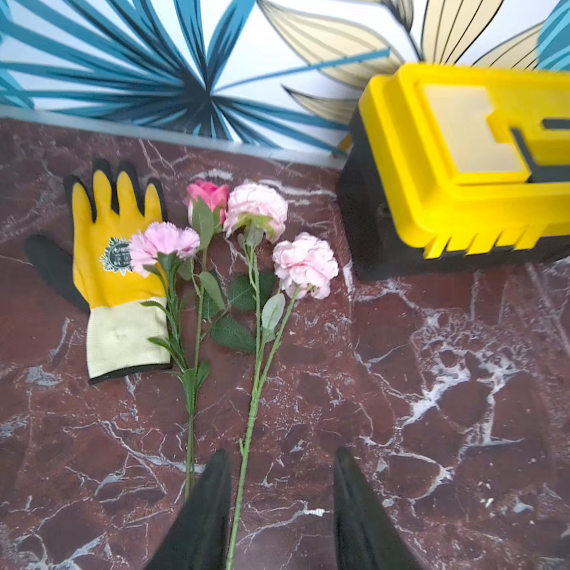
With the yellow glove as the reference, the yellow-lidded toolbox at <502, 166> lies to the right in the picture.
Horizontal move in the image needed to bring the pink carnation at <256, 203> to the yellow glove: left.
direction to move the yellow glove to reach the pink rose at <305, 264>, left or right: right
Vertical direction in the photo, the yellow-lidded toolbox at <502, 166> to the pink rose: down.
